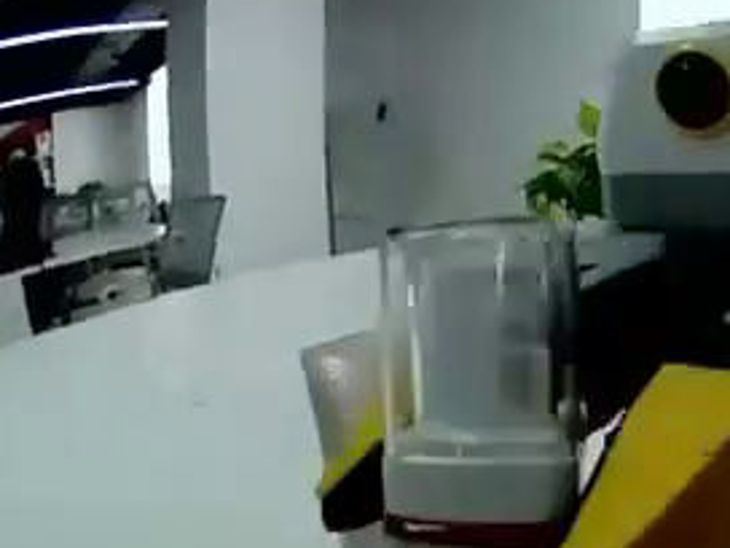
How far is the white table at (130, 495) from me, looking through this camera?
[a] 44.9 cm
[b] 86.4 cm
[a] 44.9 cm
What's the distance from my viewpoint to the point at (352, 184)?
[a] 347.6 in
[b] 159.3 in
[b] 159.3 in
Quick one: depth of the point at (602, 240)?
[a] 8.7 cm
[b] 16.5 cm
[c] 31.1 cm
[b] 16.5 cm
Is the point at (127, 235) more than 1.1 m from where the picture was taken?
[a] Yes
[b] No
[a] Yes
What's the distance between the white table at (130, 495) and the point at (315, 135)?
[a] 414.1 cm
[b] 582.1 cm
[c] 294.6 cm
[c] 294.6 cm
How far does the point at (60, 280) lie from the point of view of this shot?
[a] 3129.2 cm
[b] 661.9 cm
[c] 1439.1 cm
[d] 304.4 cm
[d] 304.4 cm
